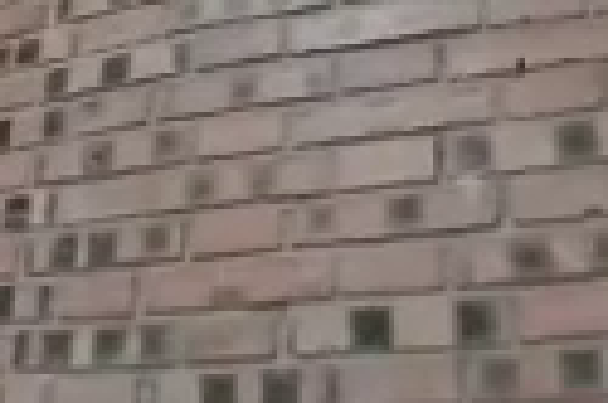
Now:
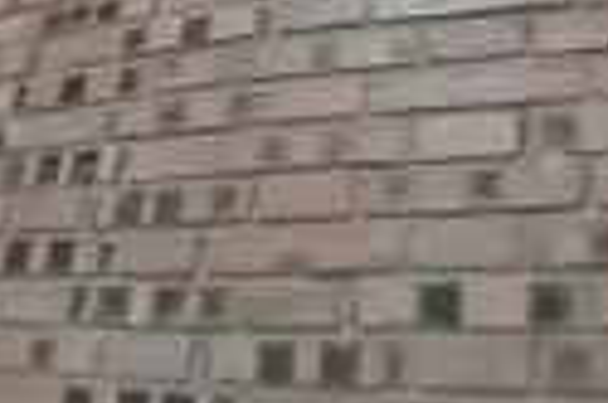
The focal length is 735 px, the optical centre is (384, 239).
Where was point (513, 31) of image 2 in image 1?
[424, 57]
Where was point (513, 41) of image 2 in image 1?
[424, 67]
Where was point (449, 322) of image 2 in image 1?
[382, 345]
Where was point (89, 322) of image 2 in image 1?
[34, 367]
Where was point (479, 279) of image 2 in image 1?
[406, 301]
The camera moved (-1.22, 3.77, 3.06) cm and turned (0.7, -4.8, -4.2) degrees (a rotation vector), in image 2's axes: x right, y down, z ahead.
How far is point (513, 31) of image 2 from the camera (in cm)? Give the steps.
In image 1: (424, 57)
Lens distortion: too large to triangulate
Depth ≈ 76.8 cm
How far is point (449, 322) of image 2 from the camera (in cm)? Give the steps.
In image 1: (382, 345)
Lens distortion: small
With the camera's turn undone = (382, 345) rotated by (-0.7, 4.8, 4.2) degrees = (436, 356)
Shift in y = 356 - 322 = 34 px
Pixels from centre = 356 - 239 = 117 px
Depth = (focal length · move down - pixels from centre · move ahead) / shift = (735 · 3.77 - 117 · 3.06) / 34 = (2770.95 - 358.02) / 34 = 2412.93 / 34 = 71.0 cm
